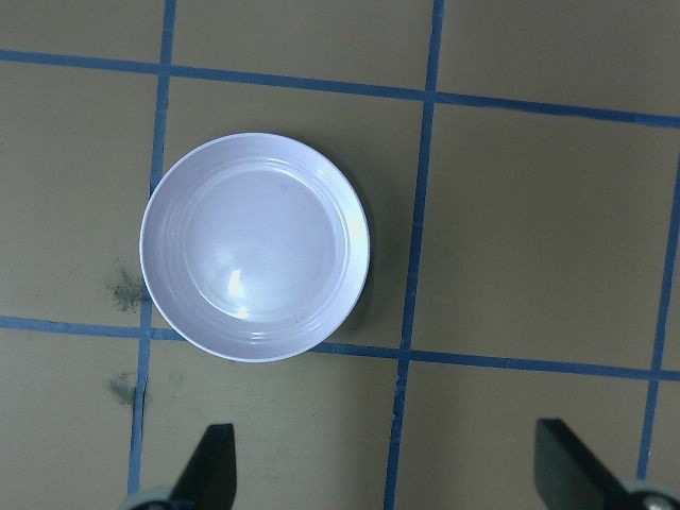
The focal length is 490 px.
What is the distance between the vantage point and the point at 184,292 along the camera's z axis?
44.5 cm

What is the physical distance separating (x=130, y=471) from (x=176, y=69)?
37.6 centimetres

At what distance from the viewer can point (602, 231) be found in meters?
0.460

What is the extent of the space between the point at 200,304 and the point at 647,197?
42.8 cm

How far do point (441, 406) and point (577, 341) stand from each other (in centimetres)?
14.3

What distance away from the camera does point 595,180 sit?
18.00 inches

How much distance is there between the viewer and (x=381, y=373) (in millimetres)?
462

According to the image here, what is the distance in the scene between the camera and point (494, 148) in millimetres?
454

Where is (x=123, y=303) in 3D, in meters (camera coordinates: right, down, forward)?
(-0.205, 0.047, 0.453)

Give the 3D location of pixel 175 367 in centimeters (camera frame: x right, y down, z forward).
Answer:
(-15.8, 10.7, 45.7)

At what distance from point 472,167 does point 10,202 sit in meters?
0.424

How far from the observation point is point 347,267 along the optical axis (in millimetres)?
447

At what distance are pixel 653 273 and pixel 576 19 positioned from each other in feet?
0.812

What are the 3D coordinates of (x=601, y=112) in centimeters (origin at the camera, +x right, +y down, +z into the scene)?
(23.7, -13.0, 45.4)

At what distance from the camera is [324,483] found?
46.6 centimetres

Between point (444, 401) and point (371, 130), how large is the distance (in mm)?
263

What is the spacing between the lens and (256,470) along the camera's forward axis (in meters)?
0.464

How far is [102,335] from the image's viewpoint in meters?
0.454
